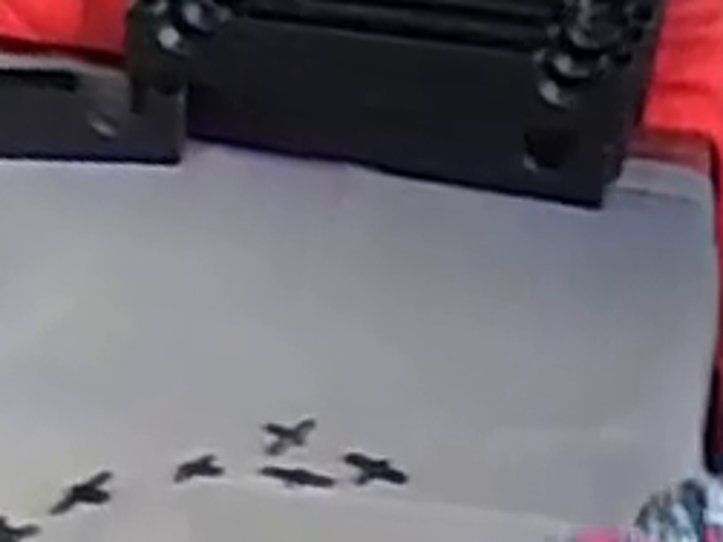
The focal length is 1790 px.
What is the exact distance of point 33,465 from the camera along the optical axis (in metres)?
0.536

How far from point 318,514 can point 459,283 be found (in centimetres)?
18.8

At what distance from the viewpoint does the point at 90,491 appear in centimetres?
51.2

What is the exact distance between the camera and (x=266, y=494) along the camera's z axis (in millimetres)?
517

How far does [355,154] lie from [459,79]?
0.057 metres

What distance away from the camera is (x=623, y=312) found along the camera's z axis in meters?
0.687

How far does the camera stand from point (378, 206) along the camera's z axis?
698mm

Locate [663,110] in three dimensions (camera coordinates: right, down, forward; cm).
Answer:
(13.4, -7.1, 78.8)

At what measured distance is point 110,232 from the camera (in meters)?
0.672

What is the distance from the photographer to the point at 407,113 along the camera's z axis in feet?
2.243

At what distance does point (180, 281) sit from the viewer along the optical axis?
643 millimetres

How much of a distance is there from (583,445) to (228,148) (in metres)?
0.212

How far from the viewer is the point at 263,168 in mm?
704

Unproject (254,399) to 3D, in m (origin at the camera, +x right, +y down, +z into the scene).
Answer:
(-0.033, 0.040, 0.562)

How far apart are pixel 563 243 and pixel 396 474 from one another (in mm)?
192

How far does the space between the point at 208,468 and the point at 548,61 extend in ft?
0.762

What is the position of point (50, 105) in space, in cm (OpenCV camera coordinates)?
(-12.0, -6.4, 69.5)
